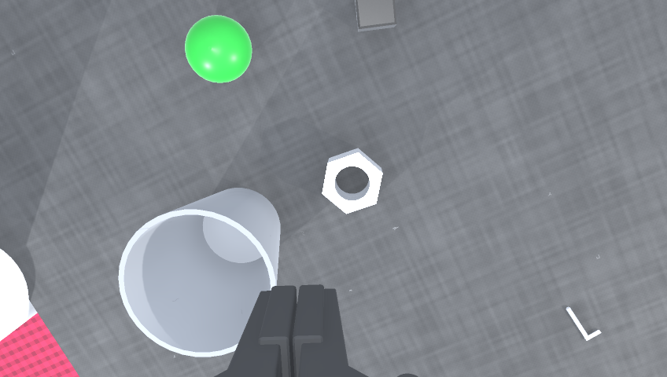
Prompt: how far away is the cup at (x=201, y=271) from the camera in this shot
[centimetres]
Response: 35.1

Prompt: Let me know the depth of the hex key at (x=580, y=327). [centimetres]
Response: 38.1

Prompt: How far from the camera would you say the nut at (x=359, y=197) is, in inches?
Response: 13.8

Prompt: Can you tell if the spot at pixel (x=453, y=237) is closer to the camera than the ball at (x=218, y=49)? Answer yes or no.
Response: No

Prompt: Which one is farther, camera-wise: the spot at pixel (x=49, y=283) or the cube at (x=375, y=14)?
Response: spot at pixel (x=49, y=283)

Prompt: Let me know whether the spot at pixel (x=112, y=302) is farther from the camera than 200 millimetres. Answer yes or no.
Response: Yes

